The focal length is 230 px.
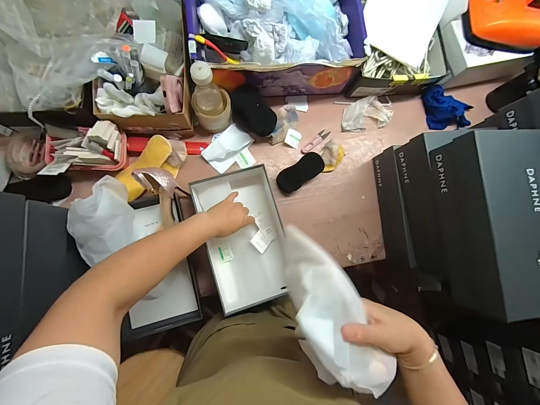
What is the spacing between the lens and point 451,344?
88.4 cm

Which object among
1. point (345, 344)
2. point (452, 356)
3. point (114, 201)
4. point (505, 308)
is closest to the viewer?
point (345, 344)

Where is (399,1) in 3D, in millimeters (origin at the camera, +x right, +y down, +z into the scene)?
(345, -535, 621)

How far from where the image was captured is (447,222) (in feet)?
1.449

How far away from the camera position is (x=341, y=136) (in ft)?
2.193

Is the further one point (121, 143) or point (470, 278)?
point (121, 143)

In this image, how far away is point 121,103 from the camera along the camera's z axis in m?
0.511

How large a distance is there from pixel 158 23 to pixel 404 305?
4.363ft

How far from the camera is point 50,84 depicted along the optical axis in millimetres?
448

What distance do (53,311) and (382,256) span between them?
666 mm

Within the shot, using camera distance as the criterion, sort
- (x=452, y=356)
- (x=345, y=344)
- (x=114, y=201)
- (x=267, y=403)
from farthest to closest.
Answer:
1. (x=452, y=356)
2. (x=114, y=201)
3. (x=345, y=344)
4. (x=267, y=403)

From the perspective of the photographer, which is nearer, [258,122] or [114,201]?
[114,201]

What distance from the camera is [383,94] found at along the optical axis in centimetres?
68.0

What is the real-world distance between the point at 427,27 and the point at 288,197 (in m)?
0.573

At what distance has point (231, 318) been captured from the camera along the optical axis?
487 mm

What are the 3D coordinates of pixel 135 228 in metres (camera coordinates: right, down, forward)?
(-0.330, 0.065, 0.572)

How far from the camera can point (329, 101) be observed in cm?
67.5

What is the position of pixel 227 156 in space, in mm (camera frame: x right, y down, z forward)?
(-109, -118, 595)

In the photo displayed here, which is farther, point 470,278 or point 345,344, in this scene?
point 470,278

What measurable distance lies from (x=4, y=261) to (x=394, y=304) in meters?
1.281

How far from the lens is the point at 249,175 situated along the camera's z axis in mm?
596

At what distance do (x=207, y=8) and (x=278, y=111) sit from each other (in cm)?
28.1

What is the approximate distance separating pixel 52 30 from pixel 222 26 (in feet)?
1.155
